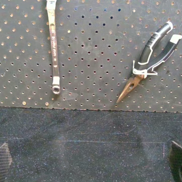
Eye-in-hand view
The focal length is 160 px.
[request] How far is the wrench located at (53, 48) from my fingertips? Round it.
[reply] 26 centimetres
